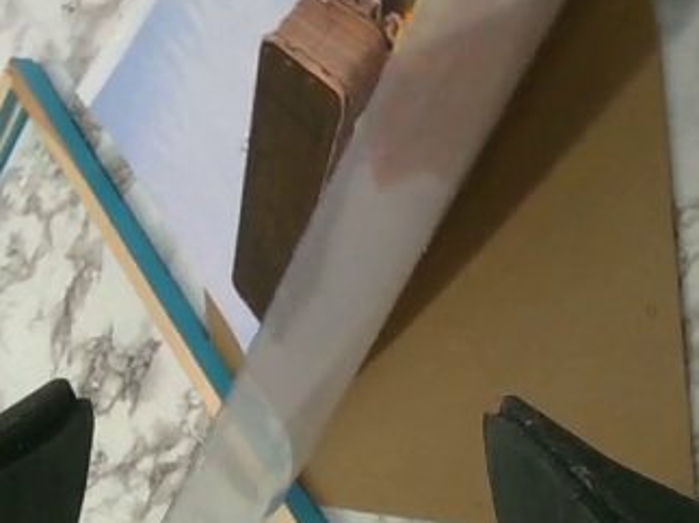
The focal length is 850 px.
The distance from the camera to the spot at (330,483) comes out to 51.3 centimetres.
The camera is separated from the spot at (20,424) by 12.1 centimetres.
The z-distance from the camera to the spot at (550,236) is 41.5 centimetres.
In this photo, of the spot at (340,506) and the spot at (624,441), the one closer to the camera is the spot at (624,441).
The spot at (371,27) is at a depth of 46.7 centimetres.
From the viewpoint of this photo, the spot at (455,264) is 44.9 centimetres away.
